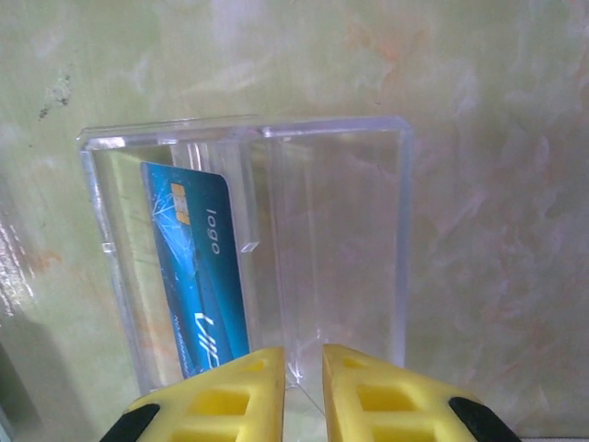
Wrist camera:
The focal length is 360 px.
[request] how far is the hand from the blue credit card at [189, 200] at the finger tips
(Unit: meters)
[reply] Around 0.051 m
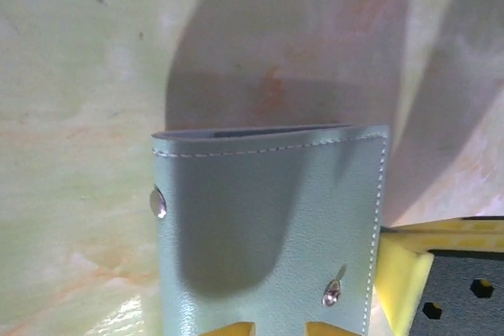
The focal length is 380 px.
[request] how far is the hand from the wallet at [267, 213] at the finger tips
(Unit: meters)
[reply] Around 0.026 m
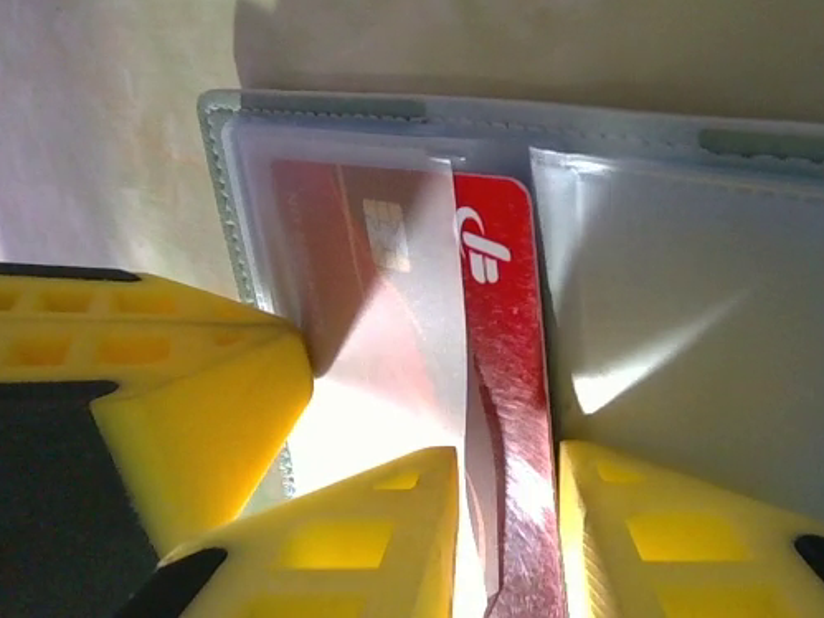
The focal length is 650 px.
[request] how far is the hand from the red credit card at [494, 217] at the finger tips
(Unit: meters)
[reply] Around 0.038 m
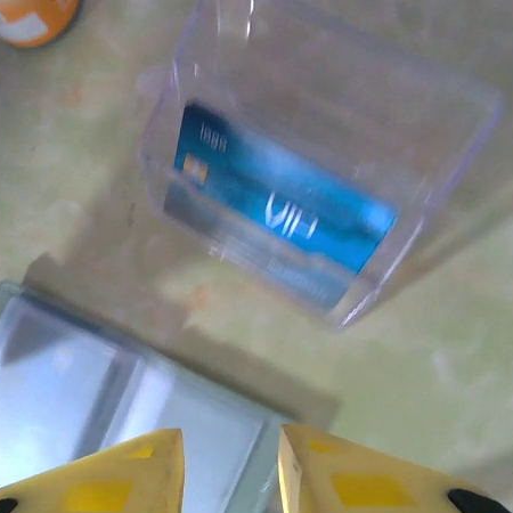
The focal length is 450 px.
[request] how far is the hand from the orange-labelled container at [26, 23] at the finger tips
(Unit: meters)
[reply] Around 0.215 m
